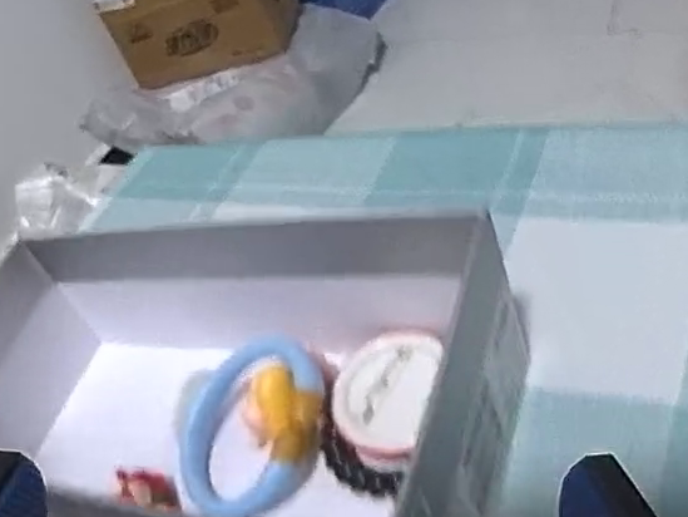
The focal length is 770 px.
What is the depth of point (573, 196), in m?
0.273
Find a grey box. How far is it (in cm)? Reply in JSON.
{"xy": [65, 364], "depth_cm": 29.5}
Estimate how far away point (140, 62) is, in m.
1.178
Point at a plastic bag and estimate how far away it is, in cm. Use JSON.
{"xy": [295, 92], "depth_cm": 111.0}
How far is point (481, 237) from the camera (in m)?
0.187
